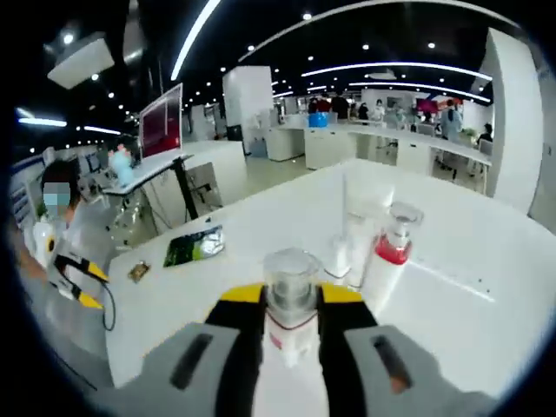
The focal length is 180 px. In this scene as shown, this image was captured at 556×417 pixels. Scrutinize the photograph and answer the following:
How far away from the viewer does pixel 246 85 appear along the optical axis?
150.97 inches

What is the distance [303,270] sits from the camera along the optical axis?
9.3 cm

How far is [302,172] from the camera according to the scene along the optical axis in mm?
3111

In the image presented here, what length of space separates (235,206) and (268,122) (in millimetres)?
3655

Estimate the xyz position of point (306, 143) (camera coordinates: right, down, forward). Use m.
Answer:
(0.269, -1.020, 2.994)

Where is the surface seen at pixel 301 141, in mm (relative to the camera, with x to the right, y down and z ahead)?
(258, -1406, 3946)

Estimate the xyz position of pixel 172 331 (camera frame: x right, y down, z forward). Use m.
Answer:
(-0.183, 0.199, 0.185)

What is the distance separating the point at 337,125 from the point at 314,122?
24.24 inches

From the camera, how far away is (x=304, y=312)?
9.0cm

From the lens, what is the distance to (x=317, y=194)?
1.889 ft

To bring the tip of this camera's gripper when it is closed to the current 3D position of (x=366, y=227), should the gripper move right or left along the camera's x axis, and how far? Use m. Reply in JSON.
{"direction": "right", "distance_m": 0.070}

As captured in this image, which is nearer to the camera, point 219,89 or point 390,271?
point 390,271

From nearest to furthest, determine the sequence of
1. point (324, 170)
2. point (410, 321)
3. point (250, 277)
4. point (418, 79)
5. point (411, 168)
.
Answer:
point (410, 321) → point (250, 277) → point (324, 170) → point (411, 168) → point (418, 79)

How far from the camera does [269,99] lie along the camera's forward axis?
14.235 ft

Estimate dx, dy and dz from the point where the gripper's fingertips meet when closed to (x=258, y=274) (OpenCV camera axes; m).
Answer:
(-0.068, 0.070, 0.176)

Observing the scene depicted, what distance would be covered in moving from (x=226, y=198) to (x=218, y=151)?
562 millimetres

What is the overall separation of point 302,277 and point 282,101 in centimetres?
566.9

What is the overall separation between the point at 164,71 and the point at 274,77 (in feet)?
11.77

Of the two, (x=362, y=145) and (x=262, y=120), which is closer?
(x=362, y=145)

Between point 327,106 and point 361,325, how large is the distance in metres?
5.21

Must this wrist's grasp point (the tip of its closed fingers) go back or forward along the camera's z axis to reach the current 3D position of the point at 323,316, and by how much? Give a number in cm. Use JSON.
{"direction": "back", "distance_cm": 5.3}

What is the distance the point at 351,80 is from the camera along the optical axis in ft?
15.28

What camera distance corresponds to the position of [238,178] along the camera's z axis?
80.99 inches

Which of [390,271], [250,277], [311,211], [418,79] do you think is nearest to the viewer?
[390,271]

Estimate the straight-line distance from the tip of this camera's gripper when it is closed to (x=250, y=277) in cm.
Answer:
20.2

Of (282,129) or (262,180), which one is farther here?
(282,129)

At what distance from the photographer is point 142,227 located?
1.93 meters
